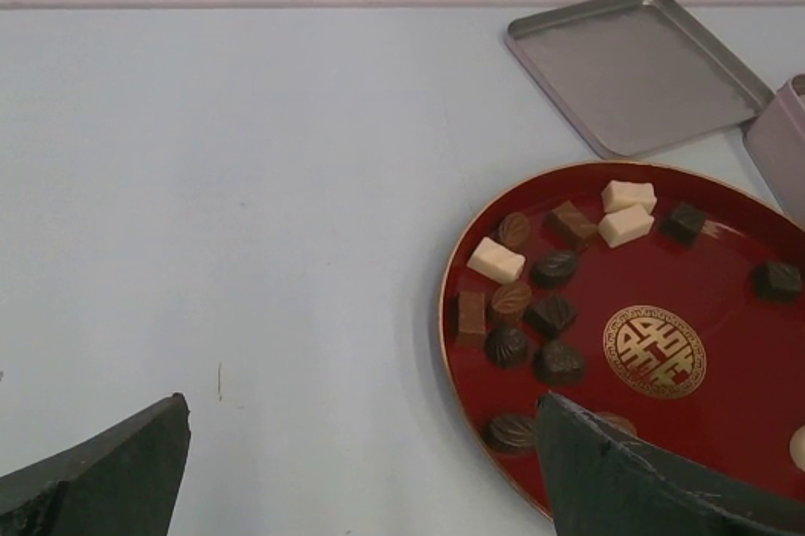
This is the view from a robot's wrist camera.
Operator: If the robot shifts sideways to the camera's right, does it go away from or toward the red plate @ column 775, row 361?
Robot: toward
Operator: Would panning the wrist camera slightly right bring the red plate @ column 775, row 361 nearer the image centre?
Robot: yes
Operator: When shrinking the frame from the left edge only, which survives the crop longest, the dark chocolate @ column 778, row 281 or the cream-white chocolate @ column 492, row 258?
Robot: the dark chocolate
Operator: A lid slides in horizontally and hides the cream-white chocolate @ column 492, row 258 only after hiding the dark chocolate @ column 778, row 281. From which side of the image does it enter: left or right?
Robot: right
